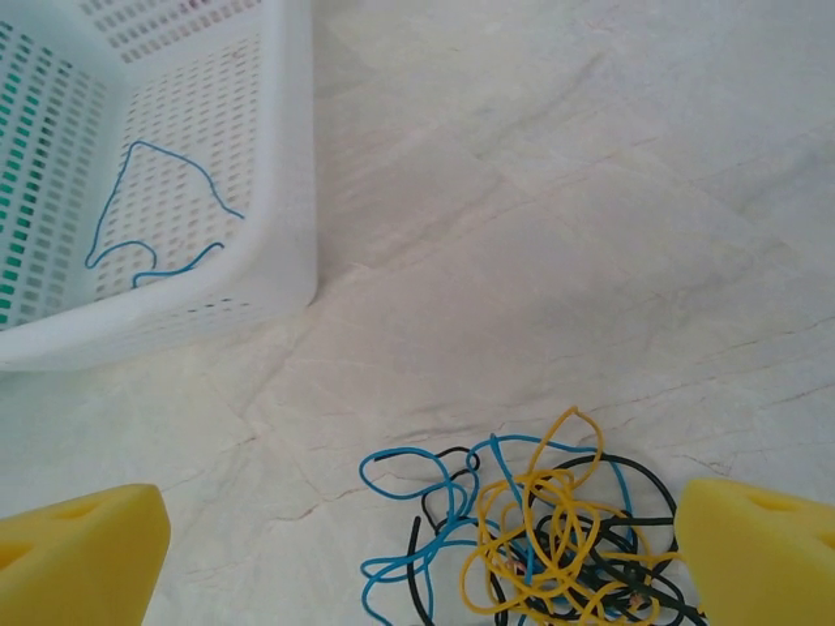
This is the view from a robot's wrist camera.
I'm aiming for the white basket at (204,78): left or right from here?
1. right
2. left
2
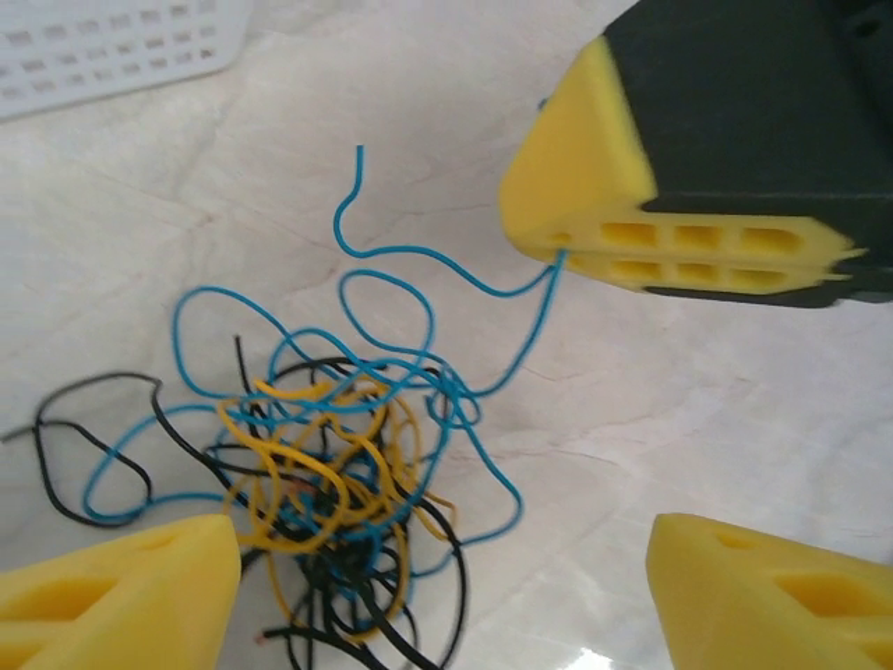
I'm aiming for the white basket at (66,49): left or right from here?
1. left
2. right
1
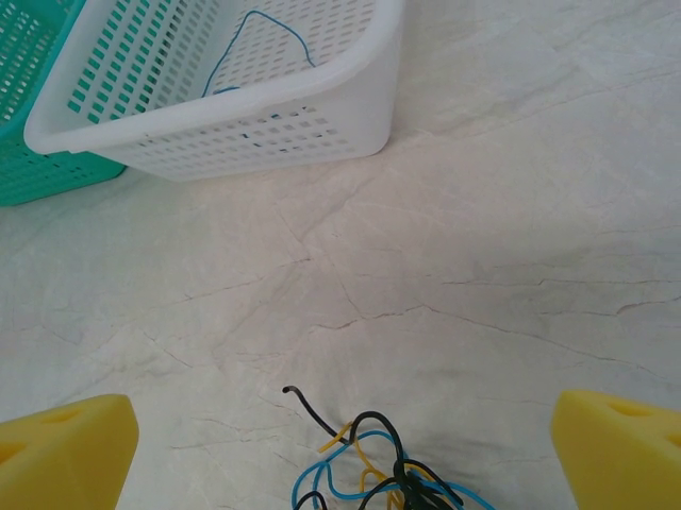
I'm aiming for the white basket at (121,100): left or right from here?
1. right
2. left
2
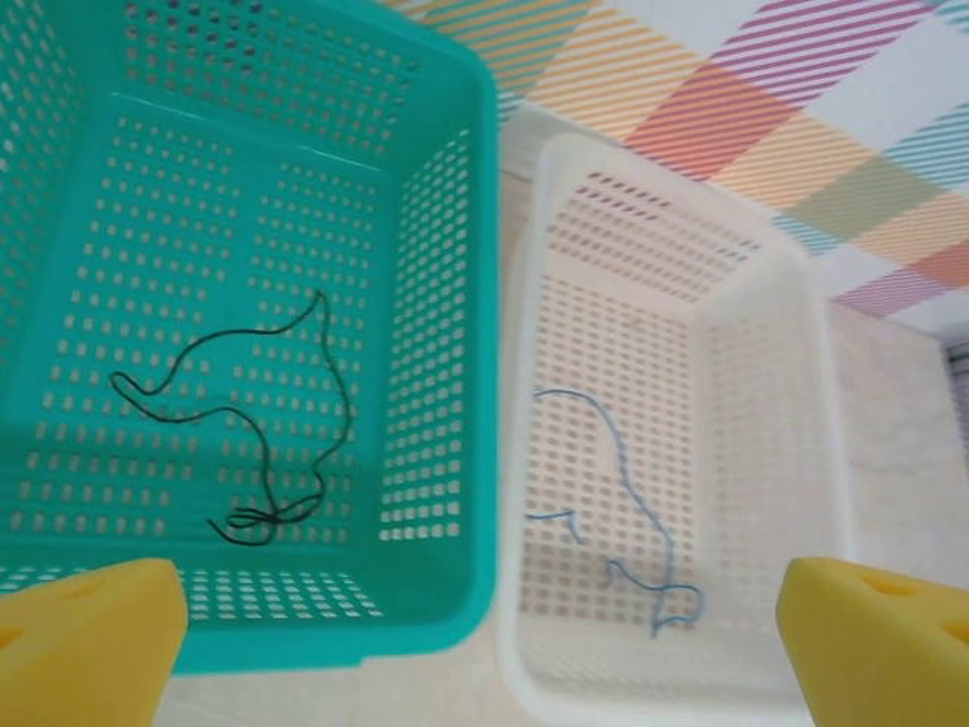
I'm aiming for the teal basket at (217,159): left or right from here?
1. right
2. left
2
